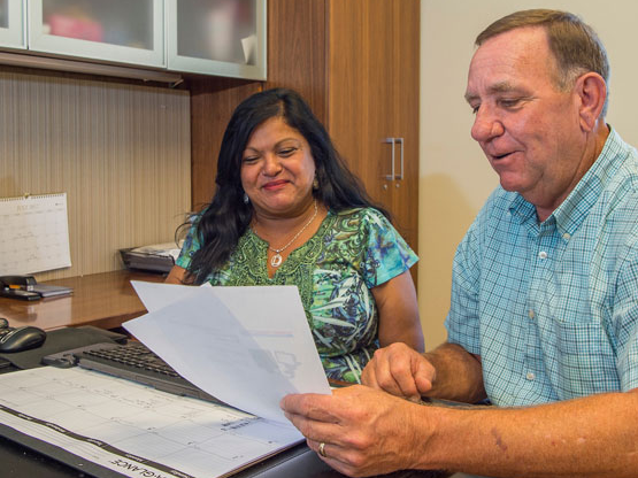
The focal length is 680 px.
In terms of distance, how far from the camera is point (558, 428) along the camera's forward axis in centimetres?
78

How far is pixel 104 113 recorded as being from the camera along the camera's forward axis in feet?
8.20

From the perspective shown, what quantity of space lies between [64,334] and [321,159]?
2.66 feet

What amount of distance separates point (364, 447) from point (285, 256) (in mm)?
1024

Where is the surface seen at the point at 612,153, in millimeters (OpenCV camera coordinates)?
(453, -133, 1054)

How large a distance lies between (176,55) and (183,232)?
64 cm

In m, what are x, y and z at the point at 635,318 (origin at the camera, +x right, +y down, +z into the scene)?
(0.42, 0.11, 0.92)

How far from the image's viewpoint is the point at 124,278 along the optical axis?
2.47 metres

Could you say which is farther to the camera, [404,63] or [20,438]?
[404,63]

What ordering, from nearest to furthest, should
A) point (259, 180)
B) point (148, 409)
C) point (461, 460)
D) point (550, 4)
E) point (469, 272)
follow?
point (461, 460)
point (148, 409)
point (469, 272)
point (259, 180)
point (550, 4)

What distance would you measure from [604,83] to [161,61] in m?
1.58

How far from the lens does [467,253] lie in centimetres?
129

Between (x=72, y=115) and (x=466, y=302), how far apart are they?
1704 mm

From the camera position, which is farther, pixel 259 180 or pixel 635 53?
pixel 635 53

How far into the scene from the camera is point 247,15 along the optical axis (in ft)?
8.53

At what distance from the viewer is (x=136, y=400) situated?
102cm

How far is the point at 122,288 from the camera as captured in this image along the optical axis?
2267mm

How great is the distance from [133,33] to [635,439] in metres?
1.92

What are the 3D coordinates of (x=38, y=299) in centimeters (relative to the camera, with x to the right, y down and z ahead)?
(-85, 18, 207)

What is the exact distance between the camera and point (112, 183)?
8.40ft

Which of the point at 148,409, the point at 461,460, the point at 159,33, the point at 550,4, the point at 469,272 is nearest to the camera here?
the point at 461,460

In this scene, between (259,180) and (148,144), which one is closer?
(259,180)

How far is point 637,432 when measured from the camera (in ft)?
2.54
